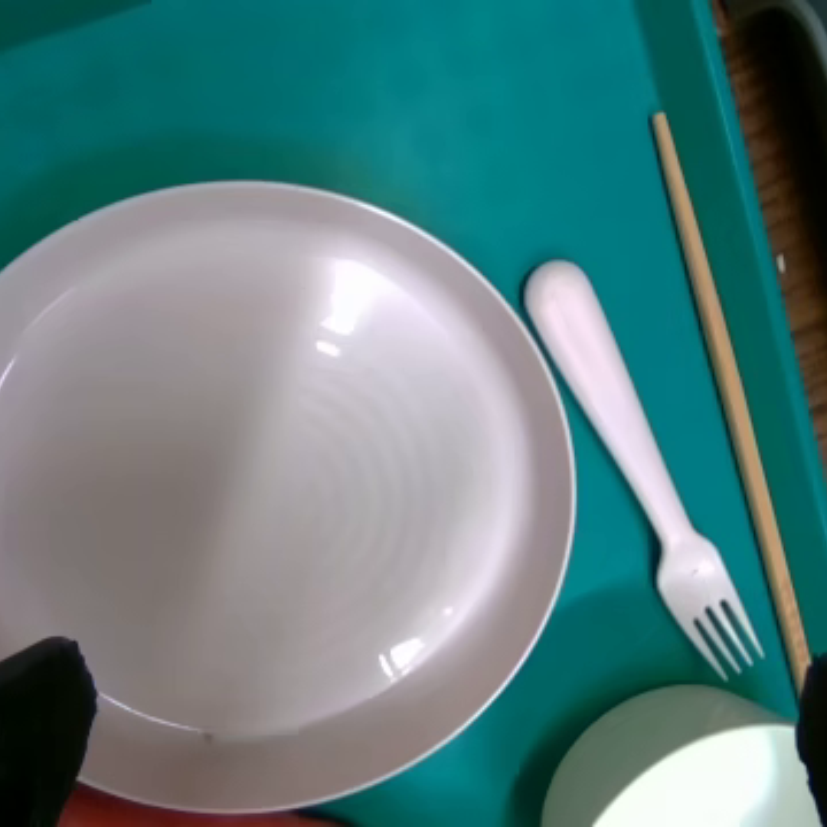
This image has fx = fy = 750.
The remaining forward travel before the fingers are even with the white plate at (237, 497) is 12 centimeters.
Measured sideways from the fingers, the position of the white plate at (237, 497) is 6 centimeters left.
